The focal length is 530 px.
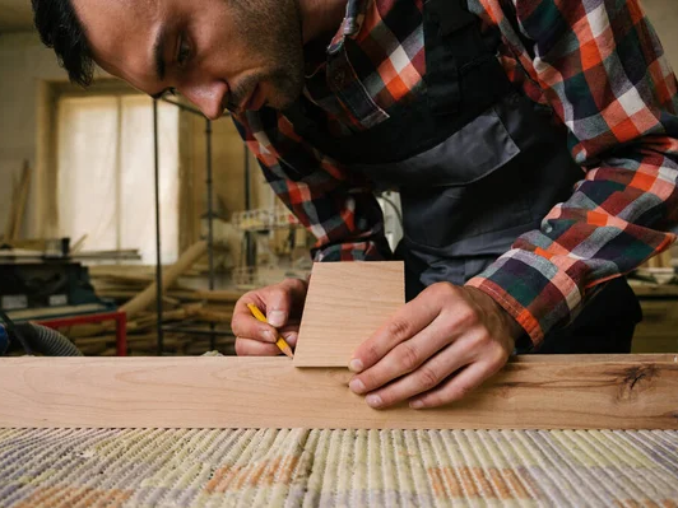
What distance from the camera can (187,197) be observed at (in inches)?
187

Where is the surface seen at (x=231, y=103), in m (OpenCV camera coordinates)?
(-0.19, -0.27, 0.94)

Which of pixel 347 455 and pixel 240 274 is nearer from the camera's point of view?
pixel 347 455

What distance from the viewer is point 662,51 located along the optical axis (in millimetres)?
738

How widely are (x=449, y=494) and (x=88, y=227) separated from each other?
5.05m

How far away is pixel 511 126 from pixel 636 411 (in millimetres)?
495

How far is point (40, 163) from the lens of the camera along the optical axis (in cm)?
482

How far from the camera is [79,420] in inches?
27.7

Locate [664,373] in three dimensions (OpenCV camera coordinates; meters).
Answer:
(0.41, 0.15, 0.67)

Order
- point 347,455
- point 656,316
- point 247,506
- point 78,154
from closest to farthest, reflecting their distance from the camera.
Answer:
1. point 247,506
2. point 347,455
3. point 656,316
4. point 78,154

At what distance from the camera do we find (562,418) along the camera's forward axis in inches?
26.3

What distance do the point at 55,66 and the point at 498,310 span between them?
540 cm

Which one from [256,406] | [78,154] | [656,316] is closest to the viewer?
[256,406]

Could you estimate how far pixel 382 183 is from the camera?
1.20m

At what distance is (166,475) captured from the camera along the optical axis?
52 cm

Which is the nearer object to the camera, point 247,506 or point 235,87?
point 247,506

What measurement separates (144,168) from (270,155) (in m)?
4.04

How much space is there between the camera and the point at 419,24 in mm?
889

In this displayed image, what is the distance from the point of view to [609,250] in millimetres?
727

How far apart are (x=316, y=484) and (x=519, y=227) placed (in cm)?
70

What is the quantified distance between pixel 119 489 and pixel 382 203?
2.14m

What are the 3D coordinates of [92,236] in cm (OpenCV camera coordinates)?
(-227, -16, 487)

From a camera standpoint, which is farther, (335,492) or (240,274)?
(240,274)
